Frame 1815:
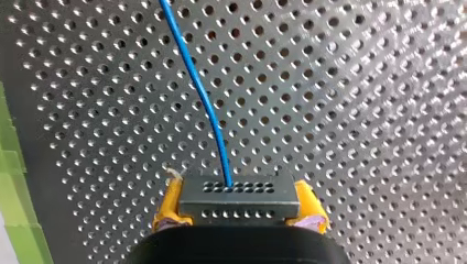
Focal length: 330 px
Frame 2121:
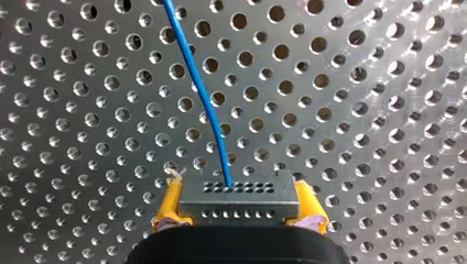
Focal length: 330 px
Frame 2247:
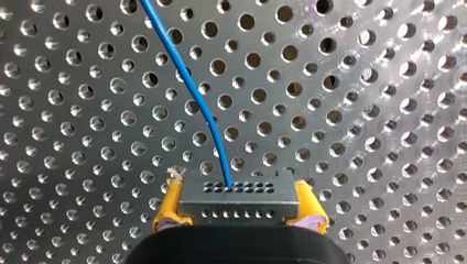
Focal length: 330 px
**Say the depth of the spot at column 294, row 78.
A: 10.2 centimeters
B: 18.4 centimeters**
B

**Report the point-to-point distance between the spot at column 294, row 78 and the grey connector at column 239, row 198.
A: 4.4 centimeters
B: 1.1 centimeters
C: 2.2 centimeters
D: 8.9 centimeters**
D

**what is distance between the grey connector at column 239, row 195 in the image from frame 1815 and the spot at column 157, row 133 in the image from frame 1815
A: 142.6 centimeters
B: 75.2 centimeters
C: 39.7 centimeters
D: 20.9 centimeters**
D

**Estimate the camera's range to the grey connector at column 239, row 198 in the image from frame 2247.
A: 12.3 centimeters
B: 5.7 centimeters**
A

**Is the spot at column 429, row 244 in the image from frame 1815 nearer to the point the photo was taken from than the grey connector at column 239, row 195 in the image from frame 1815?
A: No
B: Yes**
A

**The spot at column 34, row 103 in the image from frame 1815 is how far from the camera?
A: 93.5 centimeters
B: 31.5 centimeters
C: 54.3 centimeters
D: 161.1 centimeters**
B

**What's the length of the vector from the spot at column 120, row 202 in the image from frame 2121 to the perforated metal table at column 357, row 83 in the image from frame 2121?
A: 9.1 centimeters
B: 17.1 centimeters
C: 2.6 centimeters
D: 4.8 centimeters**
B

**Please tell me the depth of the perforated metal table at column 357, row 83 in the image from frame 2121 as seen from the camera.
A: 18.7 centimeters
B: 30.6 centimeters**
A

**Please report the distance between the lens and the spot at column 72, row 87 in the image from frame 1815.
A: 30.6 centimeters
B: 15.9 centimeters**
A

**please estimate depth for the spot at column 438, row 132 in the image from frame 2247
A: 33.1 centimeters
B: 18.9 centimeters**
B

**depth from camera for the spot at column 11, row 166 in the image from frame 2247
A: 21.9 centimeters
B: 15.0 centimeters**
A

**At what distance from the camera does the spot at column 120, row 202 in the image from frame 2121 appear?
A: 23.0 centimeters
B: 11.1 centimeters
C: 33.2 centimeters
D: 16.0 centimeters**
A

